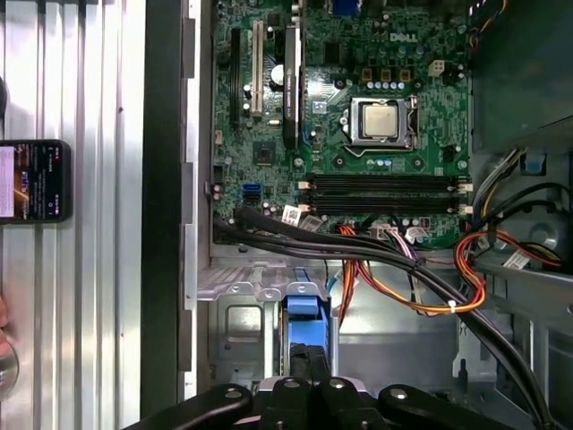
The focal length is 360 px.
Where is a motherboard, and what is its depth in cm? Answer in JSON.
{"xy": [343, 94], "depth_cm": 33.9}
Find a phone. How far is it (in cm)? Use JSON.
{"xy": [34, 166], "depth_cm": 33.7}
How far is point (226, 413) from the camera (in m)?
0.096
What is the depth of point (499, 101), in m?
0.308
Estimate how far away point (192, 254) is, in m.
0.184
